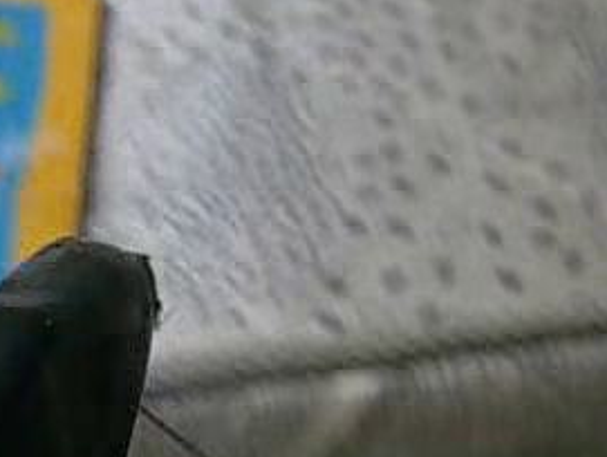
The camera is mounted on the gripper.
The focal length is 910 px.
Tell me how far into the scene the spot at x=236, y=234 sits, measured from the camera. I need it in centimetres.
27.8
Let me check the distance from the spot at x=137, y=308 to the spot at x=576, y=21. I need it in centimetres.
29.2
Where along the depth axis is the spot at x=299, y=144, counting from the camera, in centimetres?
30.1
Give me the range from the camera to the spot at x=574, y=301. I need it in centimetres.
26.7
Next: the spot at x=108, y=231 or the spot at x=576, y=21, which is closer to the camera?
spot at x=108, y=231
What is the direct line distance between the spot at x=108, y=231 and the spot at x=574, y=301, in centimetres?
14.0
